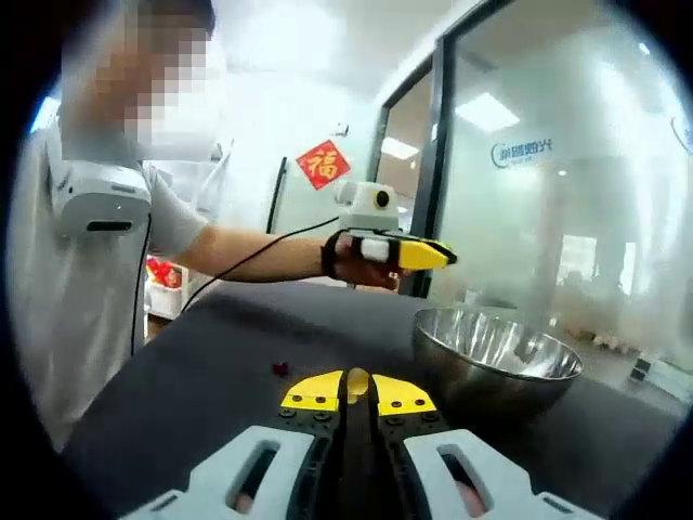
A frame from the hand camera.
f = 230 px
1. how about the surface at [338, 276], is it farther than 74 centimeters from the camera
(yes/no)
no
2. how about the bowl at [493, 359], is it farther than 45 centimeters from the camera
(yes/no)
no
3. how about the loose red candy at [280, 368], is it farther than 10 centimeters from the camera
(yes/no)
yes
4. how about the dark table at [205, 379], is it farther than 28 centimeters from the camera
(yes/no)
no
